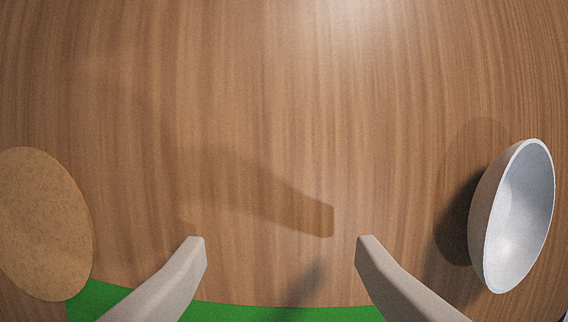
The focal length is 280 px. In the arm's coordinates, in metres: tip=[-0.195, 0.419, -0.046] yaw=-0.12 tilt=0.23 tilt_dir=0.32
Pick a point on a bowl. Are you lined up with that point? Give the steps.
Bowl: pixel (511, 215)
Spot straight below the gripper: (273, 241)
Gap right in the image: about 0.202 m
Gap up in the image: about -0.010 m (measured in the arm's xy plane; from this camera angle, the point appears above the landing spot)
Image right, in the arm's axes = (cos(yaw), sin(yaw)) = (cos(-0.12), sin(-0.12)) = (0.993, -0.120)
Image up, in the arm's axes = (-sin(yaw), cos(yaw)) = (0.120, 0.993)
Move = gap right * image right + gap up * image up = 0.202 * (0.993, -0.120) + (-0.010) * (0.120, 0.993) = (0.199, -0.034) m
Target = tip + move = (-0.195, 0.419) + (0.199, -0.034) = (0.004, 0.385) m
Distance to move = sqrt(0.199^2 + (-0.034)^2) = 0.202 m
Lined up (within 0.02 m)? 0.202 >= 0.02, so no
